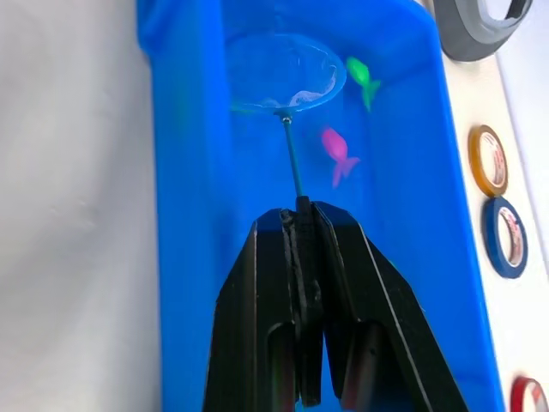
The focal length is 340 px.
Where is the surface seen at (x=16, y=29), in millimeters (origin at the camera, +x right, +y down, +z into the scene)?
(-112, -76, 144)

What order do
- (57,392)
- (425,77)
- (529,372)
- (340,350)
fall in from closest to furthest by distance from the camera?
(340,350)
(57,392)
(425,77)
(529,372)

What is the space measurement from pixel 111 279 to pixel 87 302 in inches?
0.51

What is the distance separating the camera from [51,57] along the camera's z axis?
151 millimetres

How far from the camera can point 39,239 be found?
5.39 inches

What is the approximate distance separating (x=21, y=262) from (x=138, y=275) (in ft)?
0.152

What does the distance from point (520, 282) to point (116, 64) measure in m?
0.515

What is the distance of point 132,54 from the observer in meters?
0.175

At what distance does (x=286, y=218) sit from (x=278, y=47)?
0.155 m

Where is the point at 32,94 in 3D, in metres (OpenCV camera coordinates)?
(-0.105, -0.047, 0.143)

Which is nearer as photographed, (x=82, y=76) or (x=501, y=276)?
(x=82, y=76)

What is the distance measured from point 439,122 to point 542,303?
0.399m

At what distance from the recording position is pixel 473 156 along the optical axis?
42.9 cm

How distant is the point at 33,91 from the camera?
0.144 meters

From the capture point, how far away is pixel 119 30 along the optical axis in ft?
0.566

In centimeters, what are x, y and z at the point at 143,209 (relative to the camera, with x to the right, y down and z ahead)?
(-6.4, 0.3, 16.5)

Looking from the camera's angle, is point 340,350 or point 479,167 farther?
point 479,167

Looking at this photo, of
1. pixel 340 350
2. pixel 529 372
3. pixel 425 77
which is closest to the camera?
pixel 340 350

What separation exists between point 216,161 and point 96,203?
67mm

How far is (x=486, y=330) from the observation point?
0.711ft

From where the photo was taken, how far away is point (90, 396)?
0.456 feet

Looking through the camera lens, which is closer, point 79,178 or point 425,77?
point 79,178

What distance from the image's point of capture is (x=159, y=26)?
0.168 m
